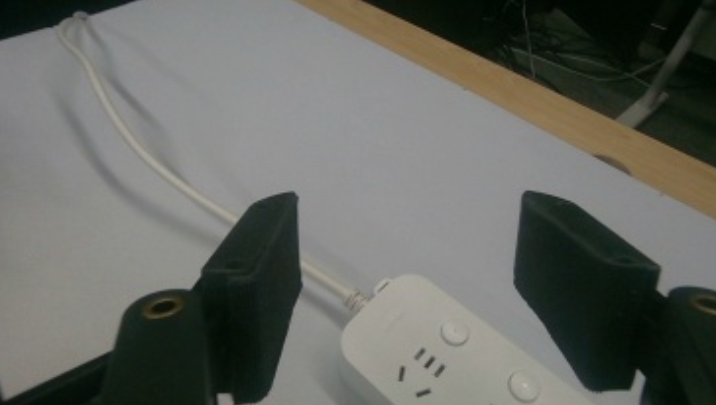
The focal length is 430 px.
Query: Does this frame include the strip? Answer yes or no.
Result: Yes
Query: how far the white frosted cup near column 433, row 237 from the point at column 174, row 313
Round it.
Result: I'd need a view that shows the white frosted cup, and this one doesn't.
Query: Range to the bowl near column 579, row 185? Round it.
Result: I can't spot any bowl.
